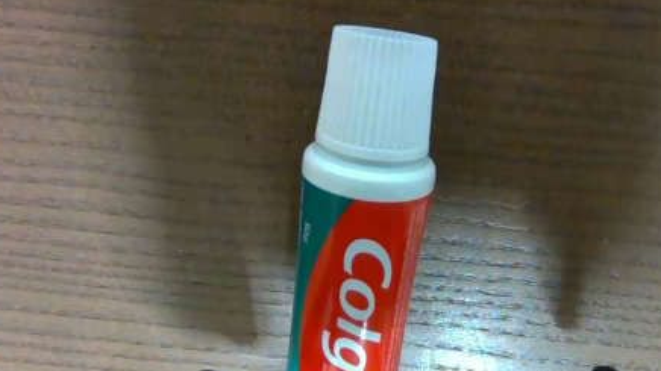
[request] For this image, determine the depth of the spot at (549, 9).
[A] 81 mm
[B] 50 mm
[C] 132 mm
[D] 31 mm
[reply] A
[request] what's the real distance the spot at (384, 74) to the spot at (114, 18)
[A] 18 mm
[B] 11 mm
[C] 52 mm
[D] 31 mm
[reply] C
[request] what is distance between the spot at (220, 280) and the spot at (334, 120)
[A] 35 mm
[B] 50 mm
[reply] B
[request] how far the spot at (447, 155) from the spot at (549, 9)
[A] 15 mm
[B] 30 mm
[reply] B
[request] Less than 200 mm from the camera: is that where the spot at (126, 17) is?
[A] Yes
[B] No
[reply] A
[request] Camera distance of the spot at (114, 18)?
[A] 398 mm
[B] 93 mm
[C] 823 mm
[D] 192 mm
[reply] B
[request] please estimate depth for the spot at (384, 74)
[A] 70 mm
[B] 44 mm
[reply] A
